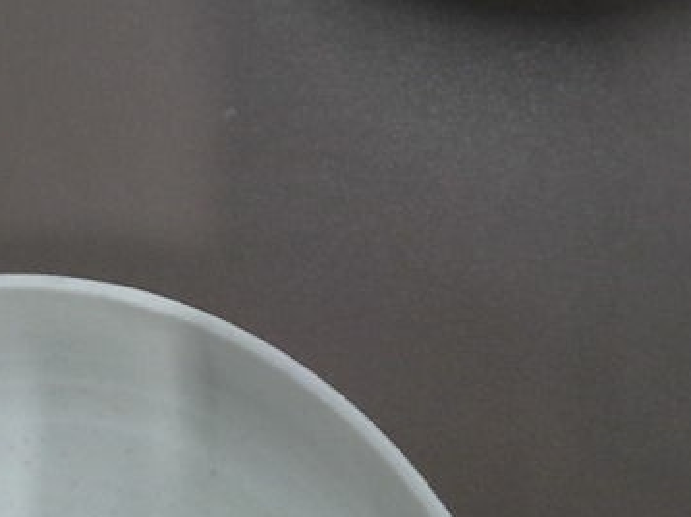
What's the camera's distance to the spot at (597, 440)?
In camera coordinates, the spot at (597, 440) has a depth of 180 mm.

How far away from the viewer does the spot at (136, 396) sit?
The distance from the camera to the spot at (136, 396) is 181 mm.

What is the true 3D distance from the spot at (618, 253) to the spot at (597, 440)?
The actual distance between the spot at (618, 253) and the spot at (597, 440) is close to 39 mm.

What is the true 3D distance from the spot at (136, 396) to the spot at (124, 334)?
The distance from the spot at (136, 396) to the spot at (124, 334) is 15 mm.

